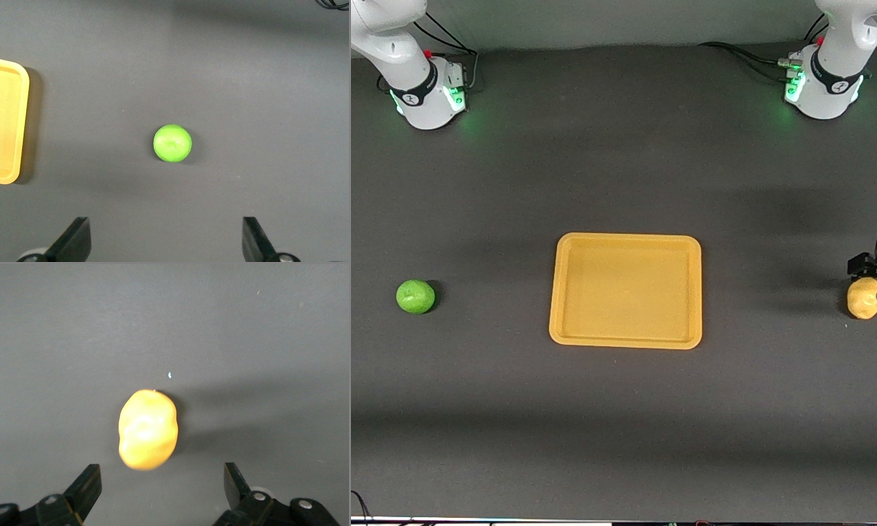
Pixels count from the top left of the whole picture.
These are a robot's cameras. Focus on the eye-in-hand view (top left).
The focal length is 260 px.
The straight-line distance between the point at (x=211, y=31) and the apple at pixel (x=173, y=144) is 242 millimetres.
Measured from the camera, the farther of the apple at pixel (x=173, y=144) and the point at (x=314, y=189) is the point at (x=314, y=189).
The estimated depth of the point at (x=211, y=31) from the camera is 530 millimetres.
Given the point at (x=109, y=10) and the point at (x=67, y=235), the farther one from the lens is the point at (x=109, y=10).
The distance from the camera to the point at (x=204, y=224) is 592 millimetres.
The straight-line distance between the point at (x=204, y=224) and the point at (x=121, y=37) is 448 millimetres.
